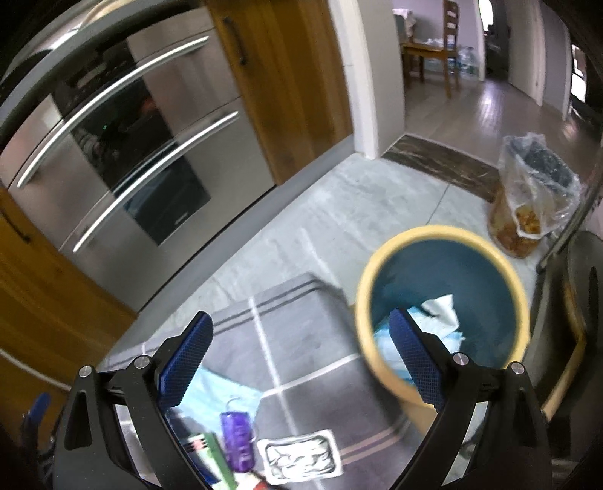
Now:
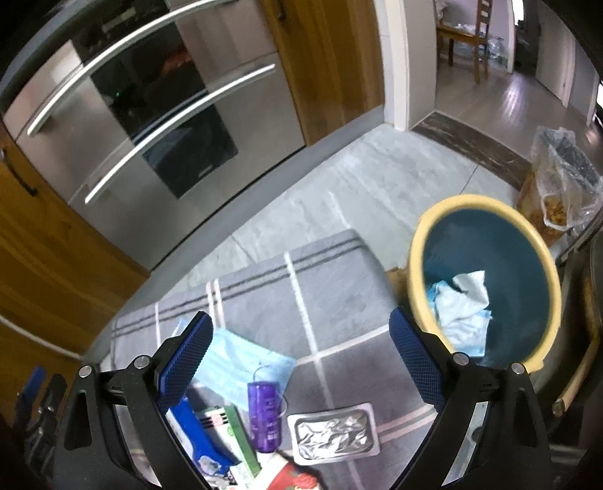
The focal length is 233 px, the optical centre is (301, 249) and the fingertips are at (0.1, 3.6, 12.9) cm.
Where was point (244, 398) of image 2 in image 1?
[219, 425]
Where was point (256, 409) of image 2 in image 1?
[229, 434]
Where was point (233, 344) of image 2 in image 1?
[209, 380]
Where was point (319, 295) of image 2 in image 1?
[279, 335]
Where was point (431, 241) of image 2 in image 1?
[389, 273]
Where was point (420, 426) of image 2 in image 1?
[380, 449]
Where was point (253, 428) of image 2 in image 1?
[228, 451]
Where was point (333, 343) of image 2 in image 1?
[293, 378]
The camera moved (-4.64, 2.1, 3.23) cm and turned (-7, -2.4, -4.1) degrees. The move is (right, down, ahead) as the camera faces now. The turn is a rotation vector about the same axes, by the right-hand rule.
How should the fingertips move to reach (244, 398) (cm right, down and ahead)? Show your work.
In image 1: (219, 425)
Lens distortion: too large to triangulate
Depth ≈ 24.2 cm
Right of the camera ≈ -7.2 cm
Down from the camera ≈ 18.6 cm
Offset = (right, down, depth) − fingertips = (-7.2, 18.6, 24.2) − (0.1, 3.6, 12.9) = (-7.3, 15.0, 11.3) cm
Between the fingers? no
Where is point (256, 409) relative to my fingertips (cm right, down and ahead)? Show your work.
In image 1: (229, 434)
Lens distortion: too large to triangulate
Depth ≈ 20.8 cm
Right of the camera ≈ -5.0 cm
Down from the camera ≈ 17.6 cm
Offset = (right, down, depth) − fingertips = (-5.0, 17.6, 20.8) − (0.1, 3.6, 12.9) = (-5.1, 14.0, 7.9) cm
Between the fingers? no
